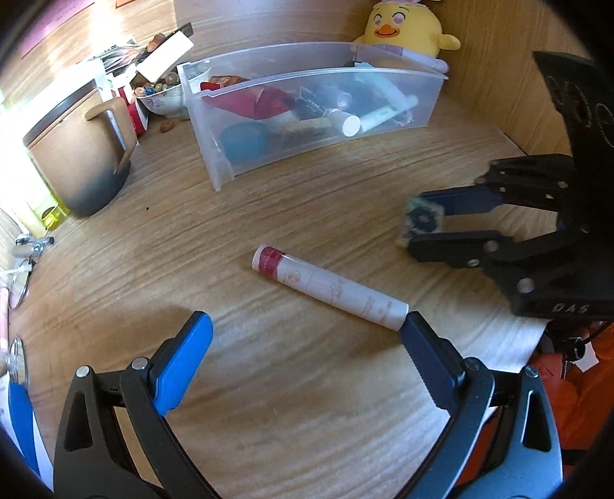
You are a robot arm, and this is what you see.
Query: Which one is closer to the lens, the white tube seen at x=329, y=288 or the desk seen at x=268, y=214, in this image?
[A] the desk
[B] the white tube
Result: [B] the white tube
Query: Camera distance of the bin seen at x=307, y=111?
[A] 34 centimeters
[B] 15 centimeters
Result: [B] 15 centimeters
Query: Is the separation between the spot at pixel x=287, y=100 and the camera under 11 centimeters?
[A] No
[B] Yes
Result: [A] No
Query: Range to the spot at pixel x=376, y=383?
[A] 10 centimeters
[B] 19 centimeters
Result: [A] 10 centimeters
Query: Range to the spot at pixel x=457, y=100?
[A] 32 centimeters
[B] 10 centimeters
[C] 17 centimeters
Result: [A] 32 centimeters
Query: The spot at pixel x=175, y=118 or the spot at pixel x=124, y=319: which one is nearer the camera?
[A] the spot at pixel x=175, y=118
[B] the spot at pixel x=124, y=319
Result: [B] the spot at pixel x=124, y=319
